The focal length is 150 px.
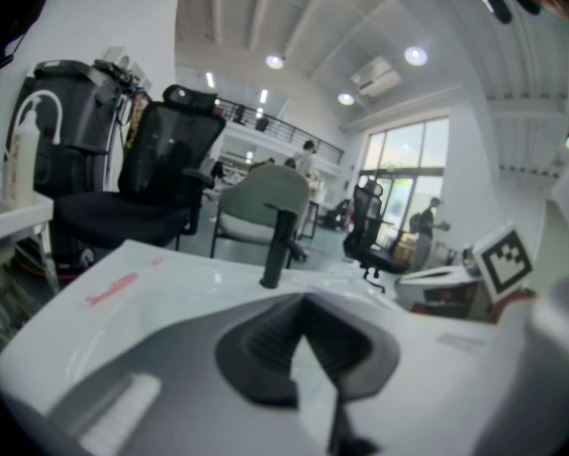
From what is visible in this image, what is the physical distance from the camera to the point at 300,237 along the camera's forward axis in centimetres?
277.5

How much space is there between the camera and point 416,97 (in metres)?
2.35

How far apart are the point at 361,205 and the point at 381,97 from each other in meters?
5.59

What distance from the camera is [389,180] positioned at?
13.345 feet

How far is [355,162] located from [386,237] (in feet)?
10.48

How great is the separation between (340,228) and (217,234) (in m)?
4.64

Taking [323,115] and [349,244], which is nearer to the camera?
[349,244]

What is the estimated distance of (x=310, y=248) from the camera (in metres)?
2.48

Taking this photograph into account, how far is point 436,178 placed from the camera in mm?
2649

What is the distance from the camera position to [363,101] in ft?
13.30

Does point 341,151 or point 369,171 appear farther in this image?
point 341,151

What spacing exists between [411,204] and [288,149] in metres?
4.47

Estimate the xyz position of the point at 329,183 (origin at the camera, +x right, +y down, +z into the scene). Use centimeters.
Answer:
(181.3, -178.5, 575.9)

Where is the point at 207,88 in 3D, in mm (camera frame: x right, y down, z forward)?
(-2888, -4876, 3936)

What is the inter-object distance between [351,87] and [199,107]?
6.25 metres

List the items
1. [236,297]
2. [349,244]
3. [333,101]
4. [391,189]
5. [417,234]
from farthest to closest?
[333,101] → [391,189] → [417,234] → [349,244] → [236,297]

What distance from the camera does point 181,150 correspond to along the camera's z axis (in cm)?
67.5

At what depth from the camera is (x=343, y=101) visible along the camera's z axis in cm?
412.0

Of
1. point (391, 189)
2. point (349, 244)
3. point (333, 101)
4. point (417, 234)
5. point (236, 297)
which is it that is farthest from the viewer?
point (333, 101)

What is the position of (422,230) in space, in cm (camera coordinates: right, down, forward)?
(266.1, 8.4, 227.4)

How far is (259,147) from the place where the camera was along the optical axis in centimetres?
512.6

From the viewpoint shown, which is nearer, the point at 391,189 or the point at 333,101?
the point at 391,189

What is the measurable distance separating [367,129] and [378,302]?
662.5cm
